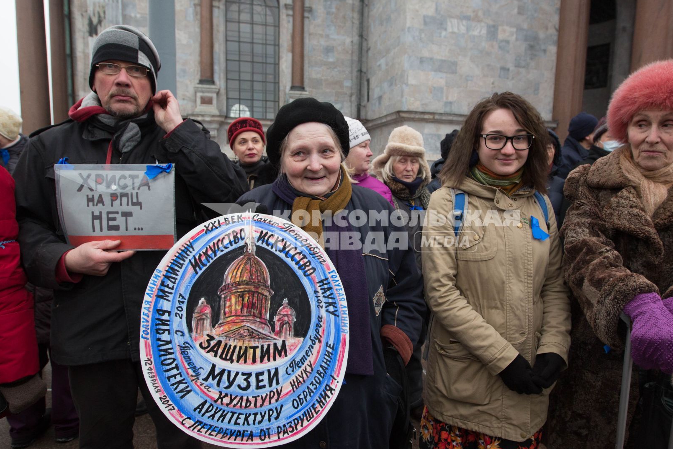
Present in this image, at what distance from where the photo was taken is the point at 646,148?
1.78 m

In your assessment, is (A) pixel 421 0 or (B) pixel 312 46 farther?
(B) pixel 312 46

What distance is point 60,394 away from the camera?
10.2 feet

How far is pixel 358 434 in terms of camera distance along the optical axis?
1570 mm

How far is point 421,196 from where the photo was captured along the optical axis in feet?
12.5

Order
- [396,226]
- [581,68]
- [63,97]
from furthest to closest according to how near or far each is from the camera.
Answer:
[63,97], [581,68], [396,226]

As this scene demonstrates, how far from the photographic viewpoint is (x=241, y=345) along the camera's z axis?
55.9 inches

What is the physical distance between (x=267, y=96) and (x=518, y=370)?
13268 millimetres

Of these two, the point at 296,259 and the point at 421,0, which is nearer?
the point at 296,259

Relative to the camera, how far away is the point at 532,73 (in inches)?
442

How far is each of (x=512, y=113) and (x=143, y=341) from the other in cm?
168

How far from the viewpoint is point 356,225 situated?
1.68 metres

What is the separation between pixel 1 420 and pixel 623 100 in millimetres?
4575

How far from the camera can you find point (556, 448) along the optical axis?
1.95 m

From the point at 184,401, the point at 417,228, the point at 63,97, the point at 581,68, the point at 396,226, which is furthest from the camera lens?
the point at 63,97

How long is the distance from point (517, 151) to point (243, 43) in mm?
13296

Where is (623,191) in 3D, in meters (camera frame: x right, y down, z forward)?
(1.16, -0.13, 1.74)

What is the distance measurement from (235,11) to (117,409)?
13694mm

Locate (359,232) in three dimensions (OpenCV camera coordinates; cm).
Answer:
(9, 3, 168)

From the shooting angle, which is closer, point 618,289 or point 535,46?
point 618,289

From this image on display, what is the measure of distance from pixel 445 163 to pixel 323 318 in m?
1.11

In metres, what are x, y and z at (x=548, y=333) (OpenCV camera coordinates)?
(0.92, 0.47, 1.88)

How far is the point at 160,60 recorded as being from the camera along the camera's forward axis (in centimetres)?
300
